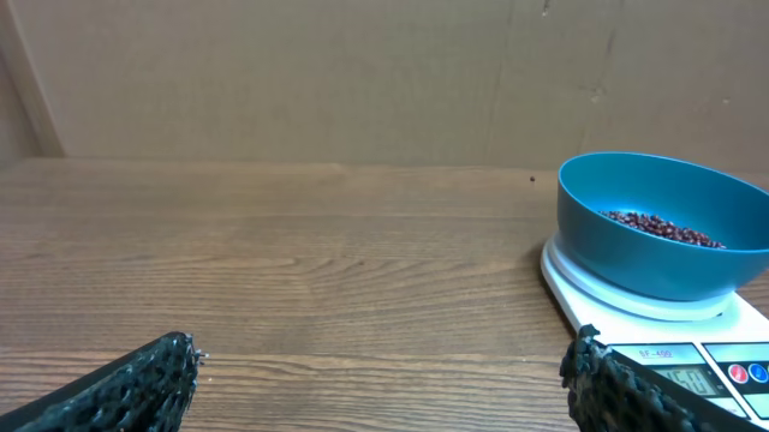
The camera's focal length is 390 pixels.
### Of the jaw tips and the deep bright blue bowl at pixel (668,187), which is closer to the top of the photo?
the deep bright blue bowl at pixel (668,187)

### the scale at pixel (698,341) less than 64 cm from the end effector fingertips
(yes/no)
yes

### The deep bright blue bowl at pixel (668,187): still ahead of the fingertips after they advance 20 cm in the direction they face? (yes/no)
yes

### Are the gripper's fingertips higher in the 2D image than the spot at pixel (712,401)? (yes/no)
yes

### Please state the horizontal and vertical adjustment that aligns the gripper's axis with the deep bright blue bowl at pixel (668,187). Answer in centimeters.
right by 28.0 cm; down by 7.0 cm

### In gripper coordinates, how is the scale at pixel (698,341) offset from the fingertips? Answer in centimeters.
right by 23.5 cm; down by 13.9 cm; forward by 14.9 cm

